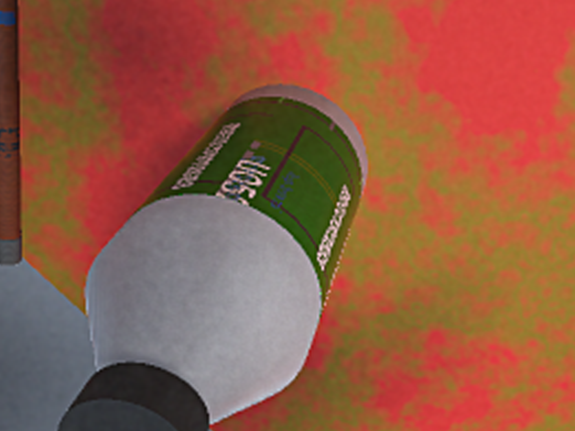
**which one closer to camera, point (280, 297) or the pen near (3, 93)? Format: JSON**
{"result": "point (280, 297)"}

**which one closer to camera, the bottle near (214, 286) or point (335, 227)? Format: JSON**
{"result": "bottle near (214, 286)"}

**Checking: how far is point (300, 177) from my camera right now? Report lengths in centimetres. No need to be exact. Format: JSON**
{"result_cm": 24}

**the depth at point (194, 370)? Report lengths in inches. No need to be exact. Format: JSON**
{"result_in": 7}

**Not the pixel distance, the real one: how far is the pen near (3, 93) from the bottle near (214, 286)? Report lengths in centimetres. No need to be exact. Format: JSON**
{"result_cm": 17}

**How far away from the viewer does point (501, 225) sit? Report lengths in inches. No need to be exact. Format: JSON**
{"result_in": 12}

